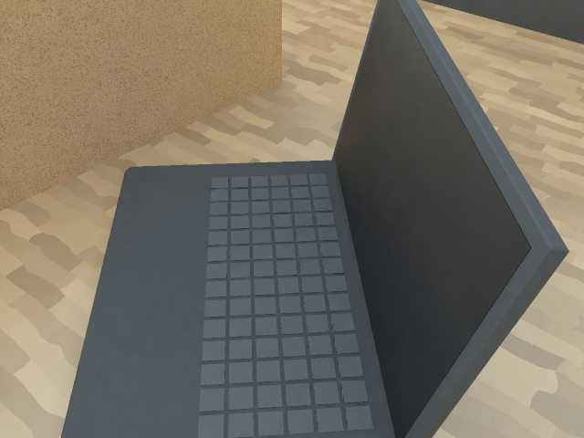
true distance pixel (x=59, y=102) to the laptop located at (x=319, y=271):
0.283m
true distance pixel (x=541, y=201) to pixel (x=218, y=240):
0.314m
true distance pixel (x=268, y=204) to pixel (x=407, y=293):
0.201m
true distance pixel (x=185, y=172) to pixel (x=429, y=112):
0.285m
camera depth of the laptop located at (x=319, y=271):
0.451m
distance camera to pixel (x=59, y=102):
0.505m
